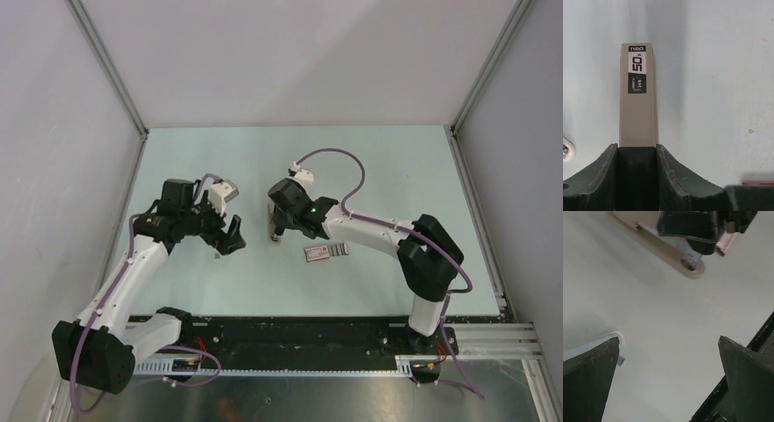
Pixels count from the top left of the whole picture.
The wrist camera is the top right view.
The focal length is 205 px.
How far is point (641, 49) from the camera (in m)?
0.14
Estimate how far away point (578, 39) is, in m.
0.27
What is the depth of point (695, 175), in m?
0.09
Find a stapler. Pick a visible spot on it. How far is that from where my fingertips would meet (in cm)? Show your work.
Where the fingertips would meet: pixel (637, 150), depth ≈ 14.9 cm
Stapler: pixel (637, 104), depth ≈ 13.1 cm
Forward = object depth − fingertip depth = 13.1 − 14.9 = -1.8 cm
Right of the fingertips ≈ 0.0 cm
Down from the fingertips ≈ -3.1 cm
Total distance = √(forward² + right² + down²) = √((-1.8)² + 0.0² + (-3.1)²) = 3.6 cm
